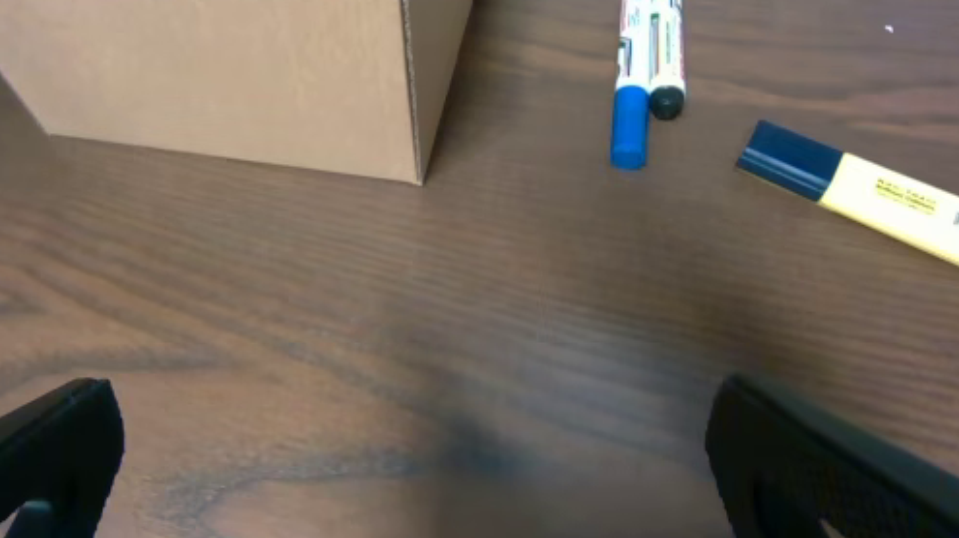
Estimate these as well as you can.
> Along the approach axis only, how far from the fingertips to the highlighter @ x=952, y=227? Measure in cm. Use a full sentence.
Moving straight along its axis, the tool tip reaches the level of the highlighter @ x=952, y=227 after 13.1 centimetres.
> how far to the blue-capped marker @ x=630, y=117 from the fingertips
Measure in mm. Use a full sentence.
The separation between the fingertips and the blue-capped marker @ x=630, y=117 measures 212 millimetres.
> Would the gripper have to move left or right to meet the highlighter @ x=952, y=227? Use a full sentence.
The highlighter @ x=952, y=227 lies to the gripper's right.
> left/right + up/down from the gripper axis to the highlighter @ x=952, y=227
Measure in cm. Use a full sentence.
The in-plane displacement from the gripper axis to the highlighter @ x=952, y=227 amounts to 19.8 centimetres right and 3.4 centimetres down.
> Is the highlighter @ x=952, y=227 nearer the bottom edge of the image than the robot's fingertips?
No.
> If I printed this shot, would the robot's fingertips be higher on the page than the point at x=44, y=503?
Yes.
